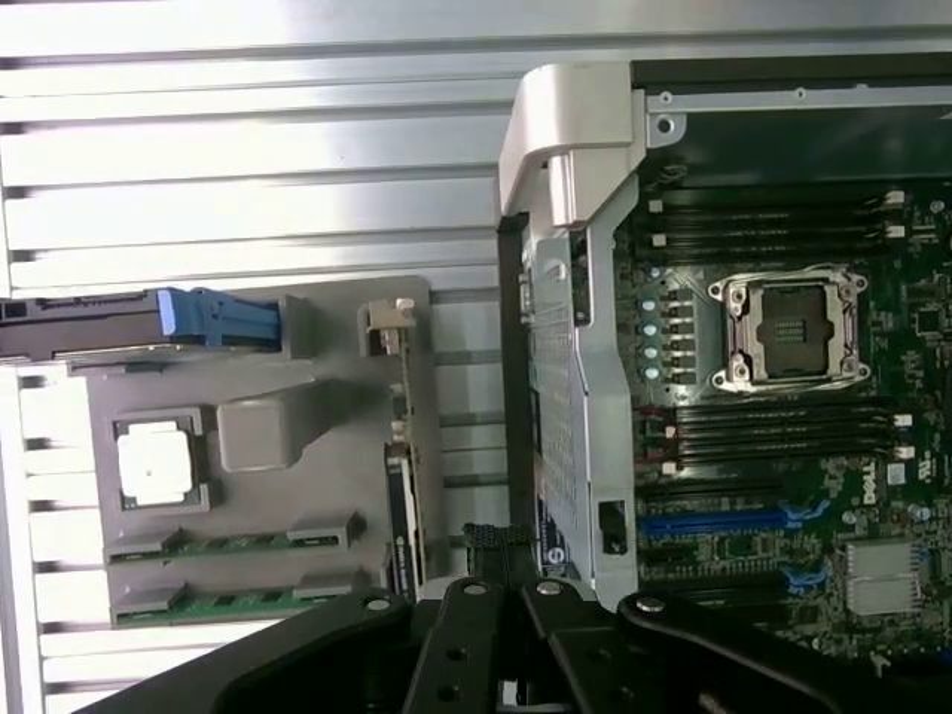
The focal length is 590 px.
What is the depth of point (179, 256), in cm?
37.1
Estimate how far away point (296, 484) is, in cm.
36.9
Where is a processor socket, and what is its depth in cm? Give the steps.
Pixel: (792, 319)
Edges: (726, 332), (857, 327)
Size in the image = √((857 − 726)² + (332 − 327)²) = 131 px
Real size ≈ 8.3 cm
Depth = focal length × real size ÷ size in the image = 590 × 8.3 ÷ 131 = 37.4 cm
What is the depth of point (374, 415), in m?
0.369
